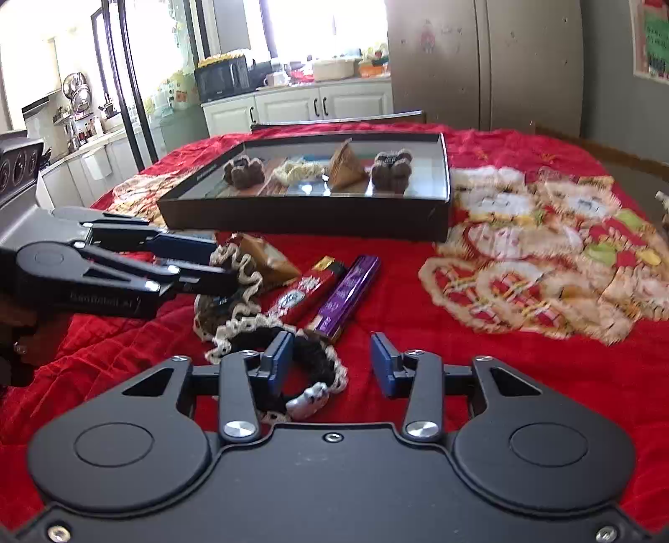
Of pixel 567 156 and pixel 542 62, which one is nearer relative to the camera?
pixel 567 156

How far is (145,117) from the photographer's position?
1.569 meters

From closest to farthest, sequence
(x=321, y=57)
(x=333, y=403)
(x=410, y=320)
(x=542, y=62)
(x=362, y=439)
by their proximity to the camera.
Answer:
1. (x=362, y=439)
2. (x=333, y=403)
3. (x=410, y=320)
4. (x=542, y=62)
5. (x=321, y=57)

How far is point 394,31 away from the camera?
3.464 feet

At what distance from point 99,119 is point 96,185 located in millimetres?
972

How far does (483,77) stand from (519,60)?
0.201 metres

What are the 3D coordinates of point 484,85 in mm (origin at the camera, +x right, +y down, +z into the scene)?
(662, -774, 1077)

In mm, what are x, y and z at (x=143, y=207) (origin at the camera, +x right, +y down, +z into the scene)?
(-308, -91, 434)

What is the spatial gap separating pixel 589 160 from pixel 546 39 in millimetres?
1022

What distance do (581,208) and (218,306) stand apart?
38.2 cm

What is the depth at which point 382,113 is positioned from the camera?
1637 mm

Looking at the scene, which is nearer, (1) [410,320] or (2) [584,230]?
(1) [410,320]

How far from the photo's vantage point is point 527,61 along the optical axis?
0.931 meters

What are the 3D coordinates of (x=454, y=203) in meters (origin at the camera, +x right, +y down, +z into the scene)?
(0.128, -0.063, 0.307)

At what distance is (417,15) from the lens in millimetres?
975

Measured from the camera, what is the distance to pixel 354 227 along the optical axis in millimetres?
274

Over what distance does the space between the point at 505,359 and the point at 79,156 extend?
3.794 metres

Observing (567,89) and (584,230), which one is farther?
(567,89)

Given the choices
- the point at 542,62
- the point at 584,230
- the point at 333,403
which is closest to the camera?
the point at 333,403

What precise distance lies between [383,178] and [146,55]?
2251 millimetres

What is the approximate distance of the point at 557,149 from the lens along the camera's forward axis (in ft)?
1.382

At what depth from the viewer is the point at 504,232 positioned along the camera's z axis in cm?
25.4

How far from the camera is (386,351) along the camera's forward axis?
0.110 metres
